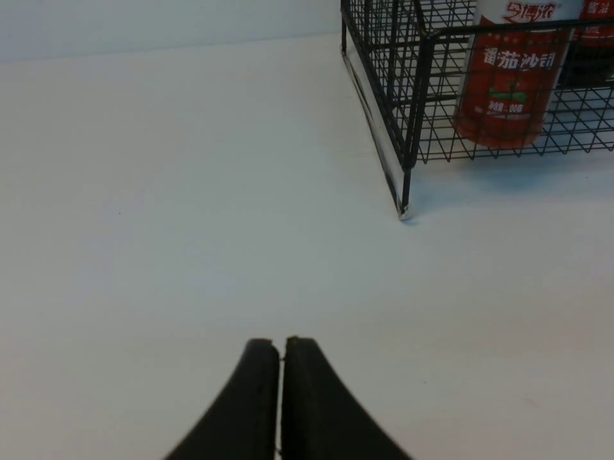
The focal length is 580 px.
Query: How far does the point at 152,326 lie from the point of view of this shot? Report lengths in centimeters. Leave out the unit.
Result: 30
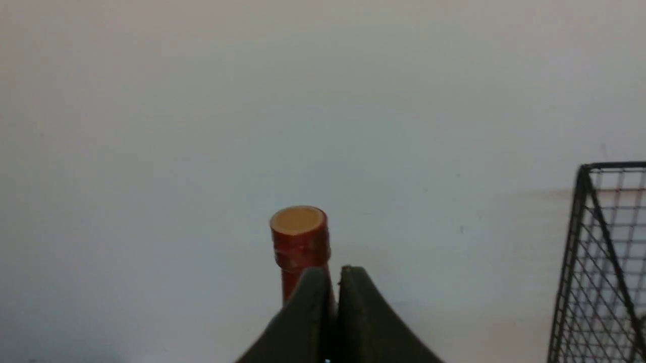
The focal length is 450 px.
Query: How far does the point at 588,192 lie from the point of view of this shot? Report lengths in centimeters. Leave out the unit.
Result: 33
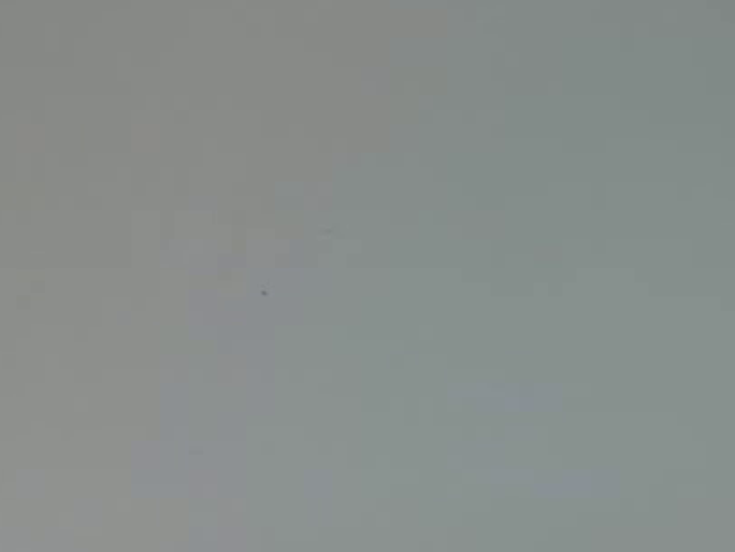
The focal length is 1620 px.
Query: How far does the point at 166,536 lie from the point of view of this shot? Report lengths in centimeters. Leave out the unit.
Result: 34
